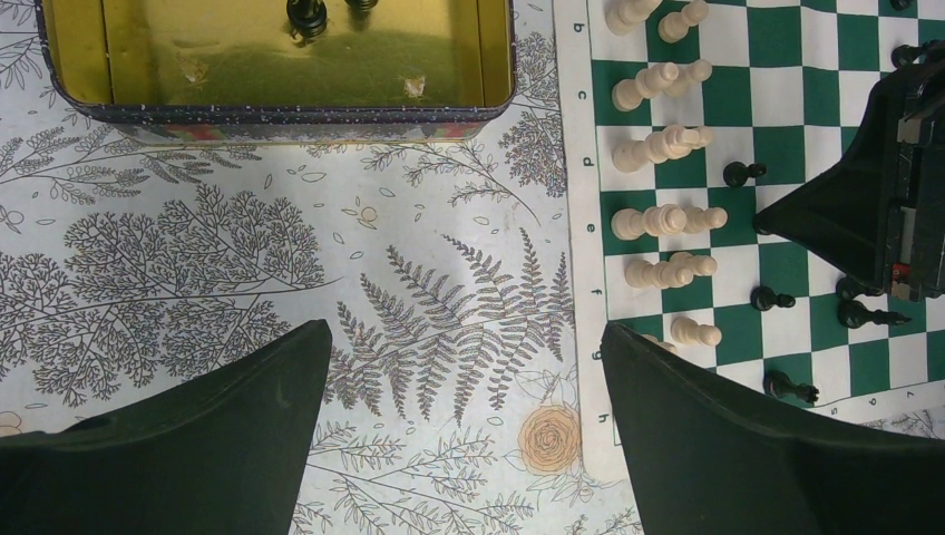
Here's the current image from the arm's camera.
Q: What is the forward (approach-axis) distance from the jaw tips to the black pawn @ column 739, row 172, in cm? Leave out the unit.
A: 15.1
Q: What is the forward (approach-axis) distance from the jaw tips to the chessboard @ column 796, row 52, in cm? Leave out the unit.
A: 22.4
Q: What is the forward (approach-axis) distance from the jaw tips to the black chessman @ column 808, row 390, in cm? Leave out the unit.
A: 4.7
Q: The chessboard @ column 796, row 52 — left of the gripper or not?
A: No
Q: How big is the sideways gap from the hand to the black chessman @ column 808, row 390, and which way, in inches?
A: right 7.9
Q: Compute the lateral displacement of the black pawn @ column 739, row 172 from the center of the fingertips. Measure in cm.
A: right 16.2
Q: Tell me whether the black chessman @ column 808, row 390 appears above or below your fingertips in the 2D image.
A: Below
